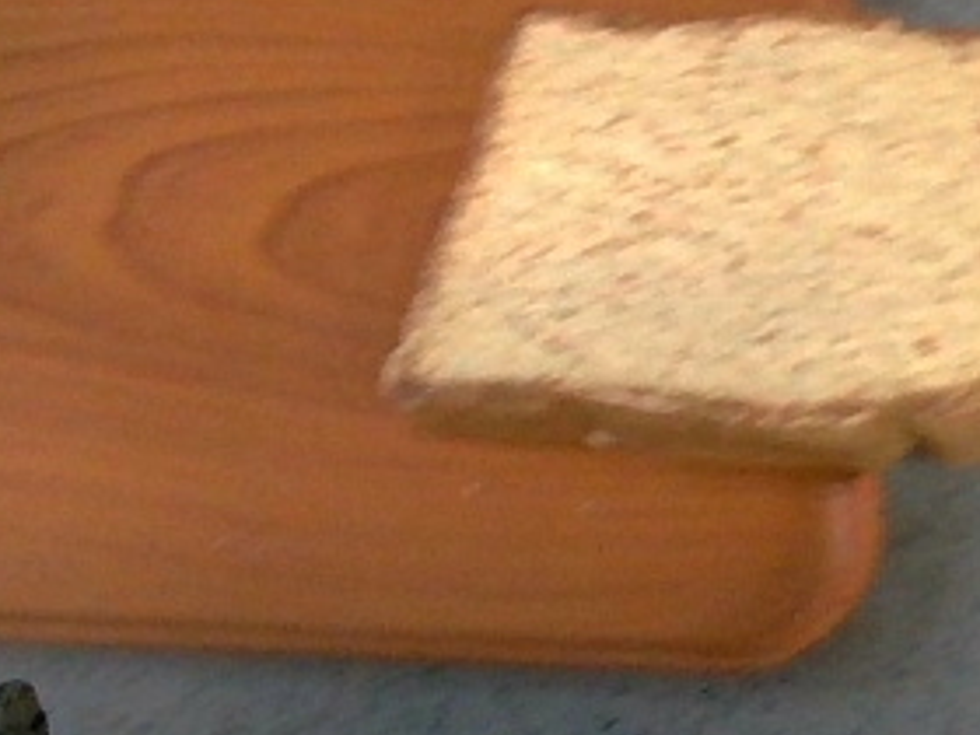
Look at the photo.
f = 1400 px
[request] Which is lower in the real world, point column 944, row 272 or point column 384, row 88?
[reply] Point column 384, row 88.
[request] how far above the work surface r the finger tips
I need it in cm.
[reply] Approximately 17.9 cm.
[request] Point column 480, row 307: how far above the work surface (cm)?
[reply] Approximately 1.8 cm.
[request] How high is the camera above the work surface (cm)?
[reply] Approximately 27.7 cm.
